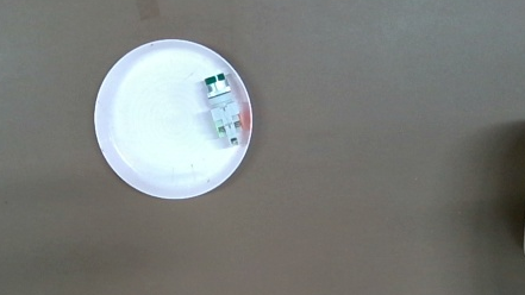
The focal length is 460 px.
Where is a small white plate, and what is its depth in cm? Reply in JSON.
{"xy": [158, 142], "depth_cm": 55.8}
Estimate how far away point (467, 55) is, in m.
0.524
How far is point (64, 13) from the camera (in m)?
0.530
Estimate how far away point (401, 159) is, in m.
0.553
